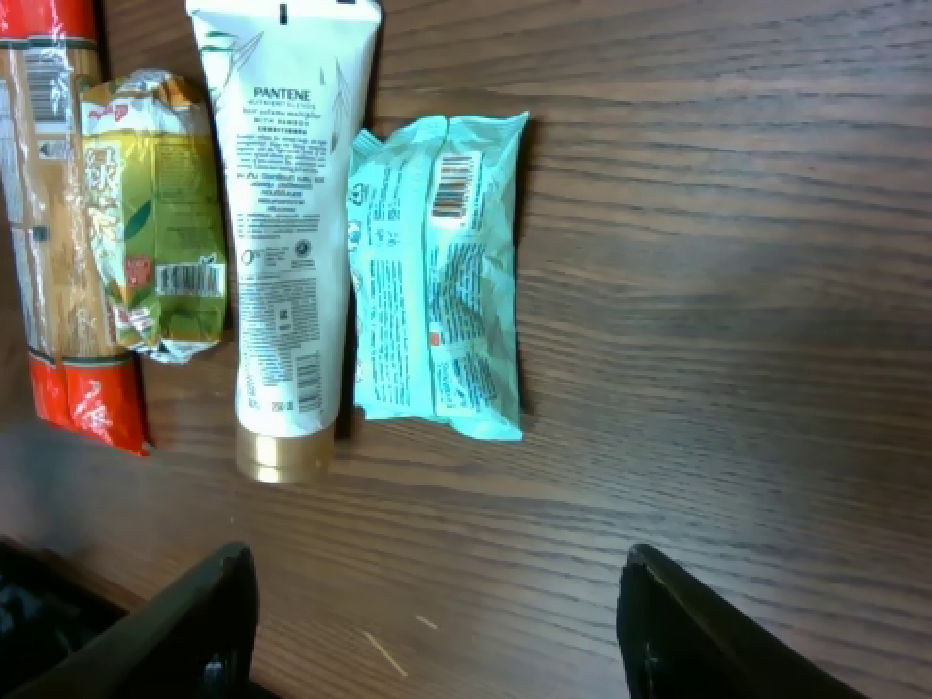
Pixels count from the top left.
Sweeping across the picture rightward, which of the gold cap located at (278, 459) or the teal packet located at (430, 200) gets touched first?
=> the gold cap
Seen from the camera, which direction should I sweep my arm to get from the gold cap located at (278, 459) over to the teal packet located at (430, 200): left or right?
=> right
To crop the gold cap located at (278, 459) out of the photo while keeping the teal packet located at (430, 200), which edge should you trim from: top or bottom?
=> bottom
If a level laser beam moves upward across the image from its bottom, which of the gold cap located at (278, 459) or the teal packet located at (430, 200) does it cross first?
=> the gold cap
